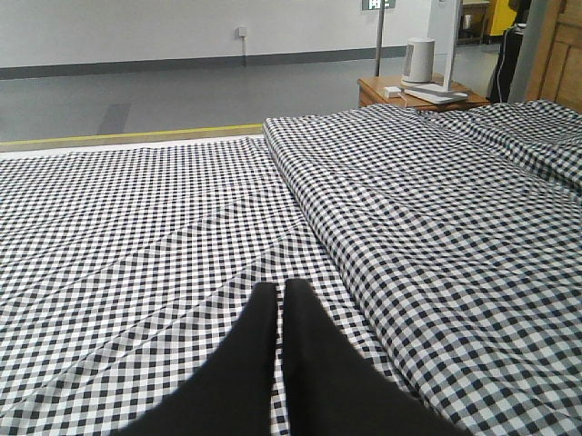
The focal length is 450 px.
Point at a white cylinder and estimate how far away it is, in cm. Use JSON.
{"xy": [419, 59], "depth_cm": 194.0}
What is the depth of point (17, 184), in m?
1.203
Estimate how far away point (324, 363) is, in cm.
7.8
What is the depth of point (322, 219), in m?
0.904
